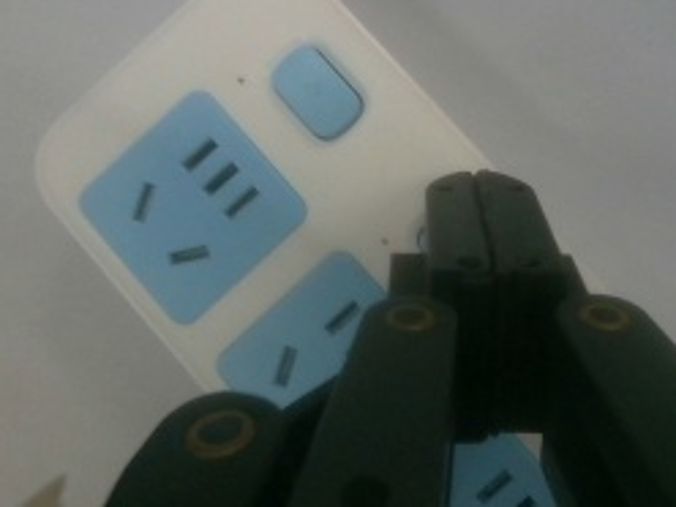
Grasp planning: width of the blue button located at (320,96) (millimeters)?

11 millimeters

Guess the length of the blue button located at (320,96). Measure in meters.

0.019 meters

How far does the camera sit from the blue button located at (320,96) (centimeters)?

11.4 centimeters

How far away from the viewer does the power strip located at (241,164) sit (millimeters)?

115 millimeters

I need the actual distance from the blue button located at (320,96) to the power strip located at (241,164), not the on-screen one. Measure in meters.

0.020 meters

